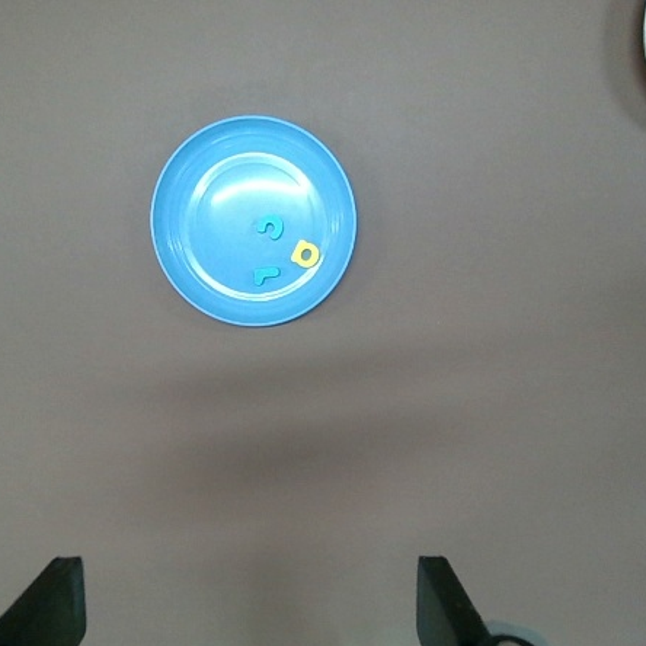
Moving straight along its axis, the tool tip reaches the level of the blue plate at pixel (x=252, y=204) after 407 mm.
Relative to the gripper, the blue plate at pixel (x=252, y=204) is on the left.
